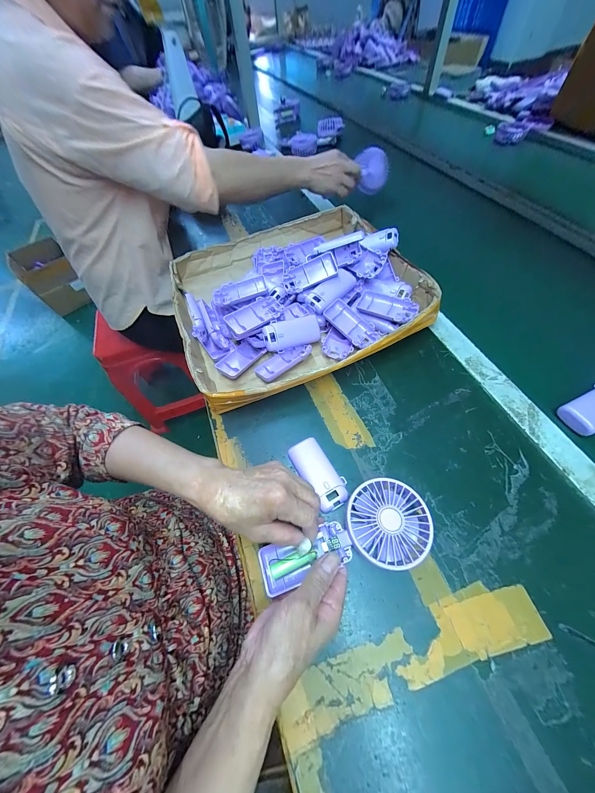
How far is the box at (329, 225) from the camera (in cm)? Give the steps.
Edges: (188, 369), (433, 278)
True size ~ 47.1 cm
Size in pixels = sqrt((433 - 188)**2 + (369 - 278)**2) = 261 px
Focal length ~ 260 px
Depth = focal length * true size / size in pixels = 260 * 47.1 / 261 = 46.9 cm
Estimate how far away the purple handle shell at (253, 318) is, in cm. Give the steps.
Edges: (228, 331), (280, 304)
True size ~ 9.3 cm
Size in pixels = sqrt((280 - 228)**2 + (331 - 304)**2) = 59 px
Depth = focal length * true size / size in pixels = 260 * 9.3 / 59 = 41.0 cm
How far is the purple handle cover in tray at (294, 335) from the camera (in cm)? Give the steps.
Edges: (264, 340), (319, 327)
True size ~ 9.1 cm
Size in pixels = sqrt((319 - 264)**2 + (340 - 327)**2) = 57 px
Depth = focal length * true size / size in pixels = 260 * 9.1 / 57 = 41.5 cm
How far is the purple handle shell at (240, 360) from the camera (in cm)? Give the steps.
Edges: (226, 377), (264, 348)
True size ~ 7.8 cm
Size in pixels = sqrt((264 - 226)**2 + (377 - 348)**2) = 48 px
Depth = focal length * true size / size in pixels = 260 * 7.8 / 48 = 42.2 cm
